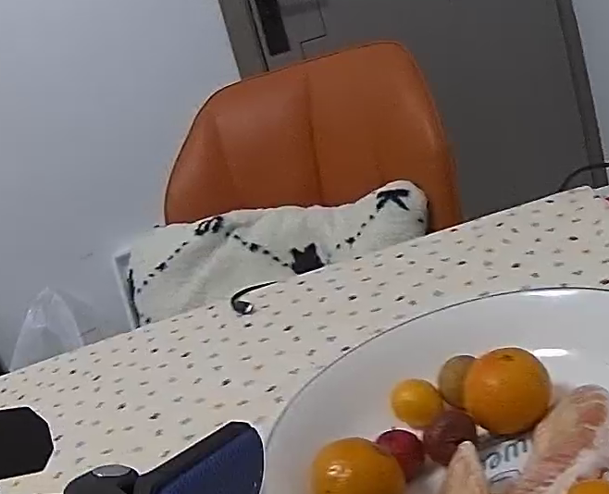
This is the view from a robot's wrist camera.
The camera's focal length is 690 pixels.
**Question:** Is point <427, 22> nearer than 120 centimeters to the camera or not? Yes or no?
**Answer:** No

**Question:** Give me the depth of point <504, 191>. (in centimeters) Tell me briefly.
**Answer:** From the viewpoint of this photo, point <504, 191> is 181.4 centimeters away.

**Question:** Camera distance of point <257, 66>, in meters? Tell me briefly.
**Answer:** The estimated depth of point <257, 66> from the camera is 1.717 meters.

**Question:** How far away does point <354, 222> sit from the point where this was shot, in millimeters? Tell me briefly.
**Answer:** Seen from the camera, point <354, 222> lies at a depth of 910 millimeters.

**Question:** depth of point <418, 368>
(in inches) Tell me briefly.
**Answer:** The range from the camera to point <418, 368> is 14.0 inches.

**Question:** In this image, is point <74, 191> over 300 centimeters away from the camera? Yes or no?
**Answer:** No

